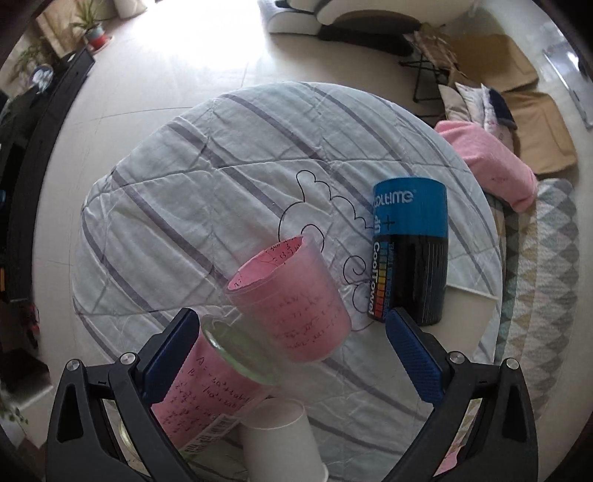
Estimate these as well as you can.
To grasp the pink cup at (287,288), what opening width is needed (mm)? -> 51 mm
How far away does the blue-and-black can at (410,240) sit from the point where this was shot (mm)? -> 142 mm
